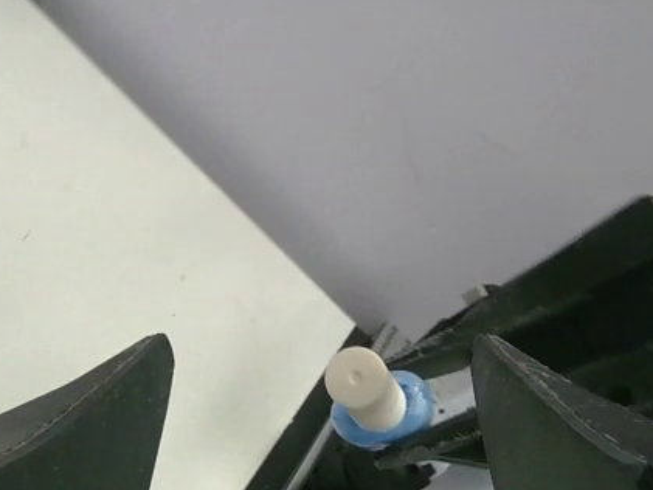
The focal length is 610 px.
Is the small blue bottle right or left of the gripper's fingertips from this viewpoint?
(A) left
(B) right
(B) right
In the photo, does the white cap located at [360, 382] sit to the right or to the left of the fingertips?
(A) right
(B) left
(A) right
